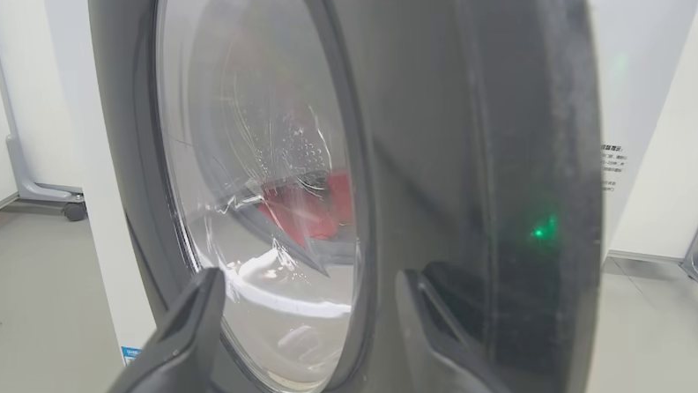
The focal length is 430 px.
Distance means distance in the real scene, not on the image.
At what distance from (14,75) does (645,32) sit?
1.298m

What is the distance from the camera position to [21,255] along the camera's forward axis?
0.961 m

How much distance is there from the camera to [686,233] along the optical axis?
1056 millimetres

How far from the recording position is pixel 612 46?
38.5 centimetres

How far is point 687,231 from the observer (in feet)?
3.457

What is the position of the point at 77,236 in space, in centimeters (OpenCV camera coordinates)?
(-71.5, 10.4, 106.9)

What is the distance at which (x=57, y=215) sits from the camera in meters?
1.157

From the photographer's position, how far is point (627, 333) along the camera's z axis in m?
0.891

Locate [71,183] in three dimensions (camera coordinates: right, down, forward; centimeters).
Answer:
(-78.3, -3.8, 115.6)

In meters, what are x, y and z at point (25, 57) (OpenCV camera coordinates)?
(-0.808, -0.350, 1.028)

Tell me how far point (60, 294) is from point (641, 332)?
1.229 meters

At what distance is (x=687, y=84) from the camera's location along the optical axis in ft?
3.058

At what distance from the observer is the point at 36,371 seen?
2.141 feet

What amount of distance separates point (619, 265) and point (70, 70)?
126.9 centimetres

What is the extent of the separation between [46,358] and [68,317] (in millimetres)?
114

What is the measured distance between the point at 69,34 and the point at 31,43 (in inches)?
32.02

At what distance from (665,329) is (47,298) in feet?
4.298

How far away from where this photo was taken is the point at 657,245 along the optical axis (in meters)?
1.071
